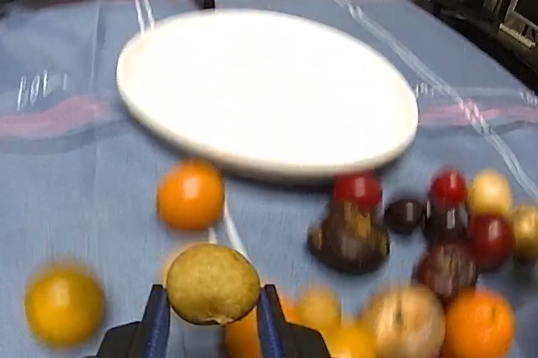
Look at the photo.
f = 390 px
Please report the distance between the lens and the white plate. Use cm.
about 34 centimetres

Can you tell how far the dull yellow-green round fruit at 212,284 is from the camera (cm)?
about 11 centimetres

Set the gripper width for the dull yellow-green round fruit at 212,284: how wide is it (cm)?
about 3 centimetres

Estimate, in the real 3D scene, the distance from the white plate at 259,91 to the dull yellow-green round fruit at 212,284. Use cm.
about 26 centimetres

